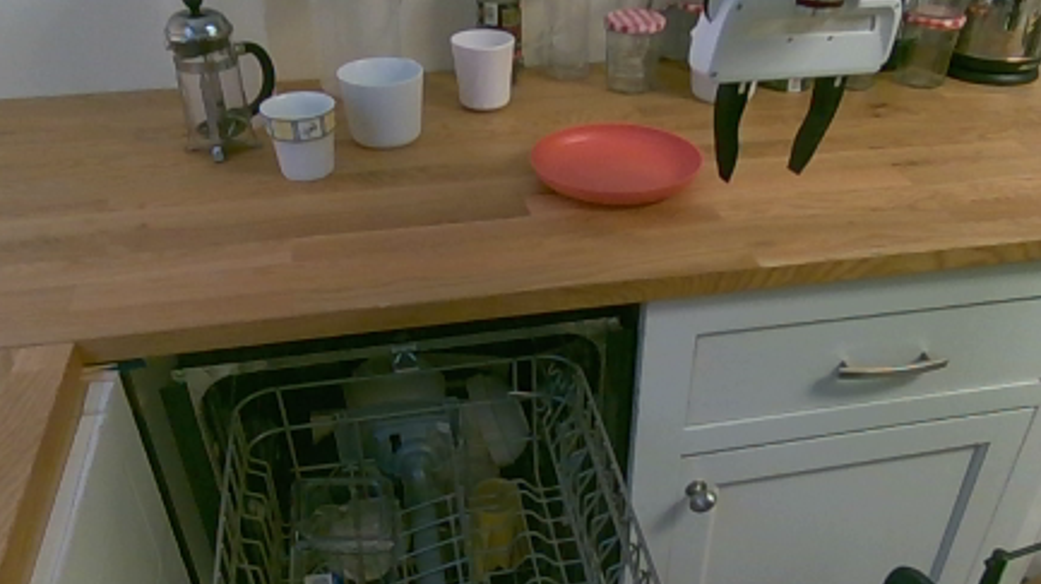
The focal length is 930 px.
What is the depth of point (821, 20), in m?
0.801
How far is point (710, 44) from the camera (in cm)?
77.3
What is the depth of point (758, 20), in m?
0.776
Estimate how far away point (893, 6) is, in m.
0.810
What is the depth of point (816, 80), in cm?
86.3
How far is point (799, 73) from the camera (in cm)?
82.3
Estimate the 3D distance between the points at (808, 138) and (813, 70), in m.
0.074
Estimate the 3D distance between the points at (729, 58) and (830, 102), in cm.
13.8
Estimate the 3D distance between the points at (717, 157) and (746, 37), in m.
0.122
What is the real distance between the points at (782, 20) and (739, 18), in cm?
4.7
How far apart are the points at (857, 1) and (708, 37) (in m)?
0.136
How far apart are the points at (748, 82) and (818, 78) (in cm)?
8.8
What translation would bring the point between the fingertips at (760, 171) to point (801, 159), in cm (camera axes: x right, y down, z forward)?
4.0, -1.2, 0.2
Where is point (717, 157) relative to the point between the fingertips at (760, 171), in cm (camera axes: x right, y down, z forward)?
-4.7, -0.8, -2.4
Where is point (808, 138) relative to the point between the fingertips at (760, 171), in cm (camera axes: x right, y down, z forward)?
4.3, -2.9, -1.3
